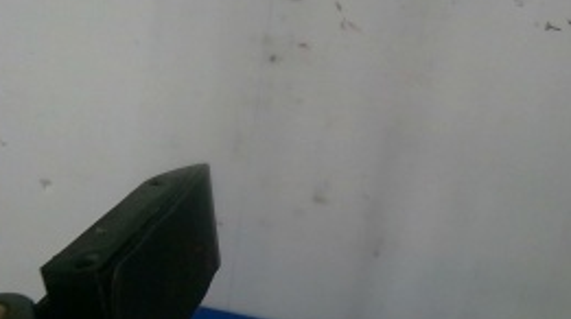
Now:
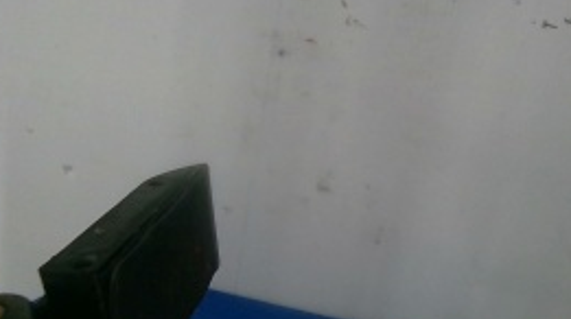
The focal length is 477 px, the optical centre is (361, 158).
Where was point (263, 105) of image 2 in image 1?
[254, 114]
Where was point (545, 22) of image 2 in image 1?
[549, 25]
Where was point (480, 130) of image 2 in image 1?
[482, 136]
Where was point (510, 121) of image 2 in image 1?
[513, 127]
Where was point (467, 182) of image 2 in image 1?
[468, 191]
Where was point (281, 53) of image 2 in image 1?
[272, 59]
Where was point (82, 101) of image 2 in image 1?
[59, 111]
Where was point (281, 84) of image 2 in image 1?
[273, 91]
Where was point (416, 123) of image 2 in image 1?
[416, 130]
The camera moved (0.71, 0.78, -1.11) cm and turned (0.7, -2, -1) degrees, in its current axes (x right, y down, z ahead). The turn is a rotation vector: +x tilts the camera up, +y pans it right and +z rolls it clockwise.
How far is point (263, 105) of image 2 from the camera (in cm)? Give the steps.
Match in image 1: (254, 114)
Lens distortion: small
Without the rotation = (254, 114) rotated by (-0.7, 2, 1) degrees = (272, 118)
Parallax in y = 118 - 105 = 13 px
Pixels from centre = 118 - 158 = -40 px
Depth = (focal length * move down - pixels from centre * move ahead) / parallax = (477 * 0.78 - (-40) * (-1.11)) / 13 = (372.06 - 44.4) / 13 = 327.66 / 13 = 25.2 cm
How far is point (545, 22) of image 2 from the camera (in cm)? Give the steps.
Match in image 1: (549, 25)
Lens distortion: small
Without the rotation = (549, 25) rotated by (-0.7, 2, 1) degrees = (570, 33)
Parallax in x = 570 - 545 = 25 px
Pixels from centre = 570 - 361 = 209 px
Depth = (focal length * move right - pixels from centre * move ahead) / parallax = (477 * 0.71 - 209 * (-1.11)) / 25 = (338.67 - (-231.99)) / 25 = 570.66 / 25 = 22.8 cm
